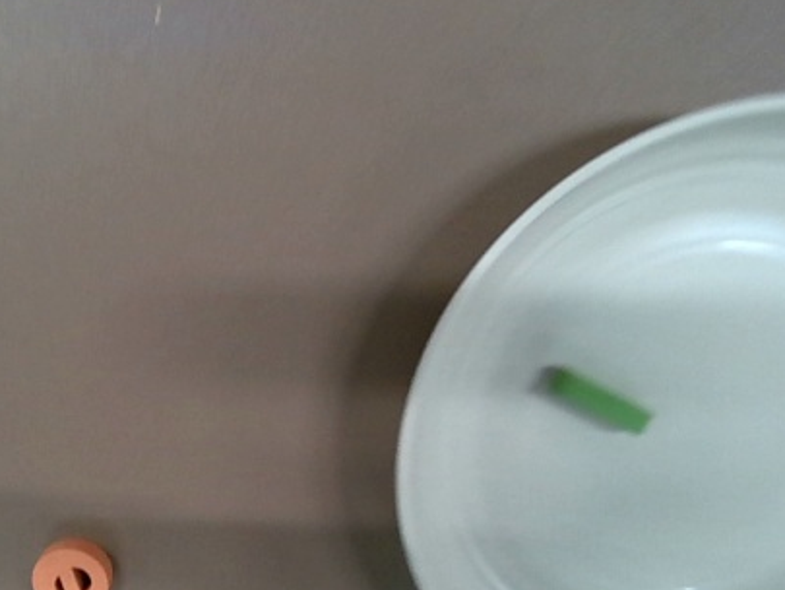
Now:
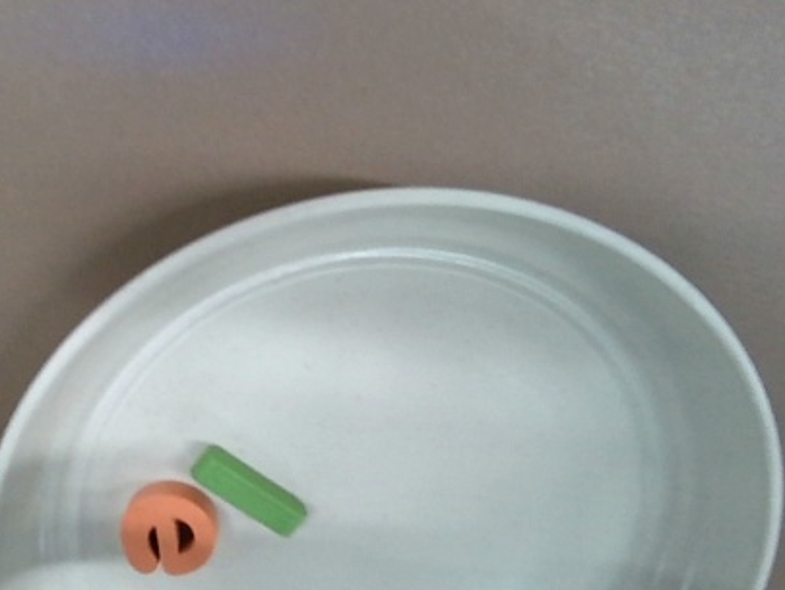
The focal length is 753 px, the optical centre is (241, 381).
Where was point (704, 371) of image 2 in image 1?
out of view
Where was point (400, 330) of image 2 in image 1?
[717, 240]
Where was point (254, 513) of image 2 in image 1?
[605, 420]
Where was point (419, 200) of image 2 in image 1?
[755, 110]
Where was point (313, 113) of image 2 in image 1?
[629, 70]
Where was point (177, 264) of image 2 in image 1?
[565, 189]
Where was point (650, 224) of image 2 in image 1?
out of view
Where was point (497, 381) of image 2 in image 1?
out of view
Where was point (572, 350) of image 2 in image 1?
out of view
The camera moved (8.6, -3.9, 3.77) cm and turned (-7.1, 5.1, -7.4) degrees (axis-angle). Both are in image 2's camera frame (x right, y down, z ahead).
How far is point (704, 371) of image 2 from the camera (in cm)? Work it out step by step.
Same point in image 1: out of view, so can't triangulate
Depth ≈ 17.3 cm
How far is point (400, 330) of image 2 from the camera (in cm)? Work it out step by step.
Same point in image 1: (717, 240)
Lens distortion: small
Without the rotation = (717, 240) rotated by (7.1, -5.1, 7.4) degrees = (658, 208)
Disparity in x = 658 - 400 = 258 px
Pixels from centre = 658 - 241 = 417 px
Depth = (focal length · move right - pixels from centre · move ahead) / disparity = (753 · 8.6 - 417 · 3.77) / 258 = (6475.8 - 1572.09) / 258 = 4903.71 / 258 = 19.0 cm
